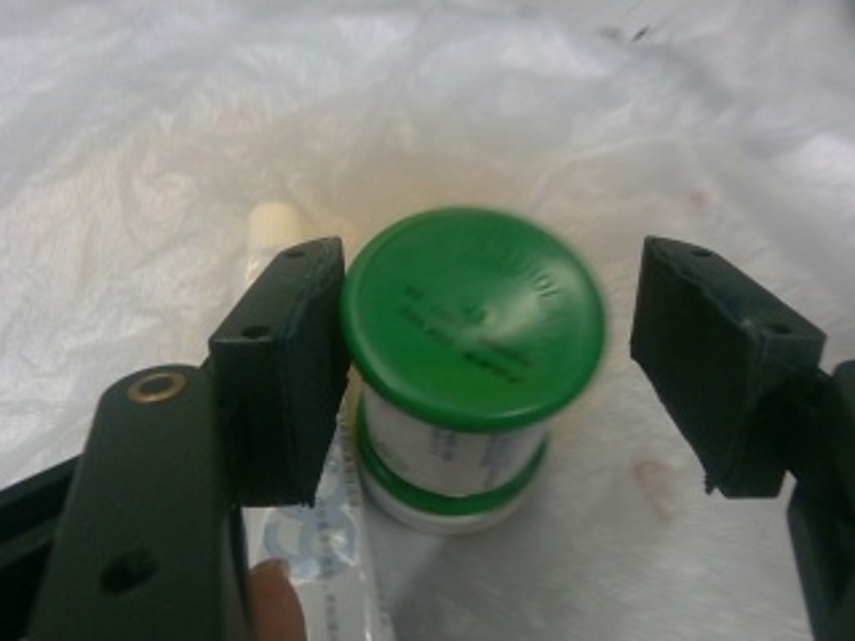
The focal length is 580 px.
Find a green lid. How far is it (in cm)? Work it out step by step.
Pixel: (471, 311)
Endpoints: (343, 320), (602, 320)
Span in the image = 602 − 343 = 259 px
Real span ≈ 3.7 cm
Distance = focal length × real span ÷ span in the image = 580 × 3.7 ÷ 259 = 8.3 cm
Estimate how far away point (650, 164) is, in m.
0.189
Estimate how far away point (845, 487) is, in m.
0.061
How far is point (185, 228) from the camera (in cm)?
14.9
